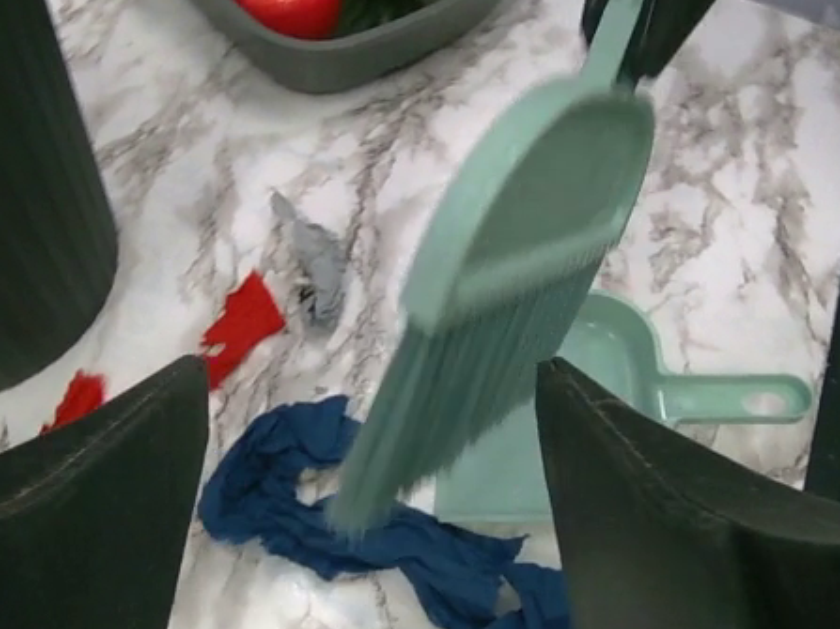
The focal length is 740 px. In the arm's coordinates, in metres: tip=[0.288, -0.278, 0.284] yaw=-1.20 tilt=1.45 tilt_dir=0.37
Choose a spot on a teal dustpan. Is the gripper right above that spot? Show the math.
Teal dustpan: at (493, 485)
Spot straight below the gripper: (369, 413)
Offset right in the image: about 0.073 m
Offset up in the image: about 0.063 m (measured parallel to the ground, though from here the point appears below the landing spot)
Image right, in the arm's axes = (cos(yaw), sin(yaw)) = (cos(-1.20), sin(-1.20)) = (0.362, -0.932)
Image up, in the arm's axes = (-sin(yaw), cos(yaw)) = (0.932, 0.362)
Move = offset right * image right + offset up * image up = 0.073 * (0.362, -0.932) + 0.063 * (0.932, 0.362) = (0.085, -0.045) m
Goal = tip + move = (0.288, -0.278) + (0.085, -0.045) = (0.373, -0.323) m
Distance to move = sqrt(0.085^2 + (-0.045)^2) = 0.096 m
Lined up (within 0.02 m)? 0.096 >= 0.02, so no
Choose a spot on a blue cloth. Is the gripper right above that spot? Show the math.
Blue cloth: at (455, 566)
Spot straight below the gripper: (369, 413)
Offset right in the image: about 0.048 m
Offset up in the image: about 0.015 m (measured parallel to the ground, though from here the point appears below the landing spot)
Image right, in the arm's axes = (cos(yaw), sin(yaw)) = (cos(-1.20), sin(-1.20)) = (0.362, -0.932)
Image up, in the arm's axes = (-sin(yaw), cos(yaw)) = (0.932, 0.362)
Move = offset right * image right + offset up * image up = 0.048 * (0.362, -0.932) + 0.015 * (0.932, 0.362) = (0.031, -0.039) m
Goal = tip + move = (0.288, -0.278) + (0.031, -0.039) = (0.319, -0.317) m
Distance to move = sqrt(0.031^2 + (-0.039)^2) = 0.050 m
Lined up (within 0.02 m)? 0.050 >= 0.02, so no
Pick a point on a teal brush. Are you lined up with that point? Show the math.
Teal brush: at (538, 203)
Spot straight below the gripper: (369, 413)
Offset right in the image: about 0.040 m
Offset up in the image: about 0.047 m
Image right, in the arm's axes = (cos(yaw), sin(yaw)) = (cos(-1.20), sin(-1.20)) = (0.362, -0.932)
Image up, in the arm's axes = (-sin(yaw), cos(yaw)) = (0.932, 0.362)
Move = offset right * image right + offset up * image up = 0.040 * (0.362, -0.932) + 0.047 * (0.932, 0.362) = (0.058, -0.020) m
Goal = tip + move = (0.288, -0.278) + (0.058, -0.020) = (0.346, -0.298) m
Distance to move = sqrt(0.058^2 + (-0.020)^2) = 0.061 m
Lined up (within 0.02 m)? 0.061 >= 0.02, so no
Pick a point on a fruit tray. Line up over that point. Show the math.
Fruit tray: at (371, 53)
Spot straight below the gripper: (369, 413)
Offset right in the image: about -0.003 m
Offset up in the image: about 0.346 m
Image right, in the arm's axes = (cos(yaw), sin(yaw)) = (cos(-1.20), sin(-1.20)) = (0.362, -0.932)
Image up, in the arm's axes = (-sin(yaw), cos(yaw)) = (0.932, 0.362)
Move = offset right * image right + offset up * image up = -0.003 * (0.362, -0.932) + 0.346 * (0.932, 0.362) = (0.321, 0.128) m
Goal = tip + move = (0.288, -0.278) + (0.321, 0.128) = (0.609, -0.150) m
Distance to move = sqrt(0.321^2 + 0.128^2) = 0.346 m
Lined up before the move (within 0.02 m)? 0.346 >= 0.02, so no
